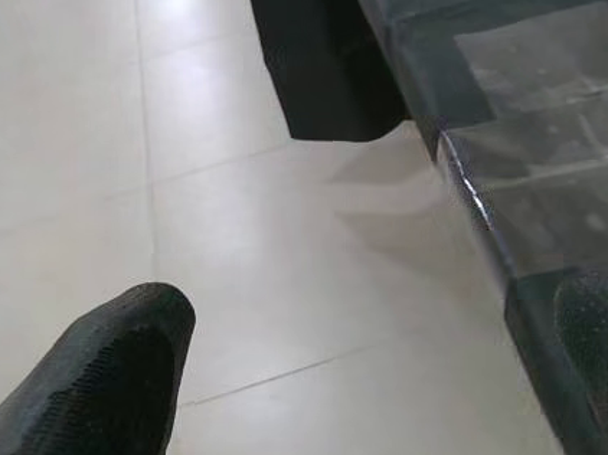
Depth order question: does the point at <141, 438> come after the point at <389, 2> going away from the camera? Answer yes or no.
no
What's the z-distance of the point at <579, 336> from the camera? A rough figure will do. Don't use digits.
nine centimetres
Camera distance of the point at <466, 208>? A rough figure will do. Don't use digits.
twenty-two centimetres
